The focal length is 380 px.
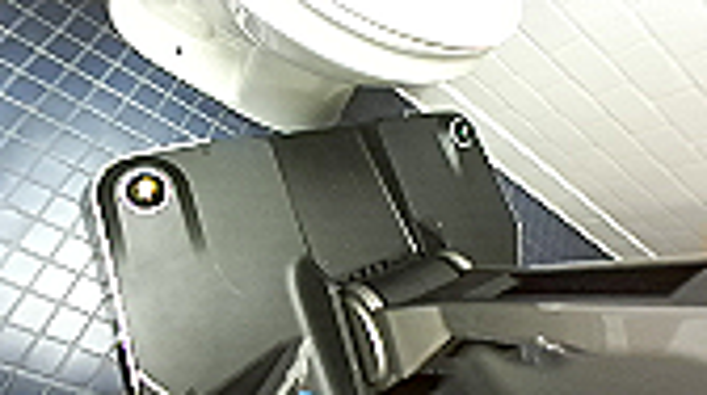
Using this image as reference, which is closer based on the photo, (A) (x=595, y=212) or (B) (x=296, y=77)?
(B) (x=296, y=77)

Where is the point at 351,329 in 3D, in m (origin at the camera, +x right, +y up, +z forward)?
(0.003, -0.147, 0.452)

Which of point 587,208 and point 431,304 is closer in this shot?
point 431,304

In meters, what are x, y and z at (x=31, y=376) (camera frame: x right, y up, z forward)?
(-0.489, -0.261, 0.575)

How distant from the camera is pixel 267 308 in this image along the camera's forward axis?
457 millimetres

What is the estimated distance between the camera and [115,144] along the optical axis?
2.262ft

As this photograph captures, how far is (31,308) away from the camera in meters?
0.59

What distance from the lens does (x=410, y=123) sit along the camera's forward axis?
65.8 cm

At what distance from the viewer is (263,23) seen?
1.506 ft

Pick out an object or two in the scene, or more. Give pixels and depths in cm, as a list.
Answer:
- floor (52, 157): 64.3 cm
- toilet (275, 77): 68.7 cm

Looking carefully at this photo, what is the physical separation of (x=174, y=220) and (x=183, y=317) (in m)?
0.11

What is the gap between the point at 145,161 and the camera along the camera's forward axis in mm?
451

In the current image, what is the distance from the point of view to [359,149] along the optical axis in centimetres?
65.1

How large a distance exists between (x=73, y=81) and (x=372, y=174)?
0.57m

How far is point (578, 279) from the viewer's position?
0.33 m

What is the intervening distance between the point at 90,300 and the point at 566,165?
3.760 feet

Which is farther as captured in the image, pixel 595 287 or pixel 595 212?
pixel 595 212

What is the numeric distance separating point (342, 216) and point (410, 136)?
191mm
